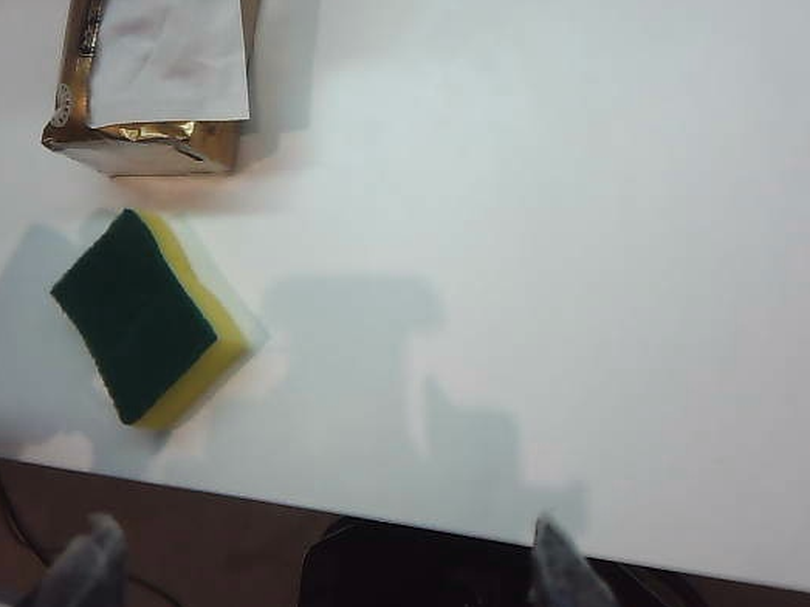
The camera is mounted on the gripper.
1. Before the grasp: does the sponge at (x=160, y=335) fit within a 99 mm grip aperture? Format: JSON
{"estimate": true}
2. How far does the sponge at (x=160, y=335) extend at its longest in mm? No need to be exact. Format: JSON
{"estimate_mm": 106}
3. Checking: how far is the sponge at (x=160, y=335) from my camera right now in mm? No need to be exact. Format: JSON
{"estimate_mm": 372}
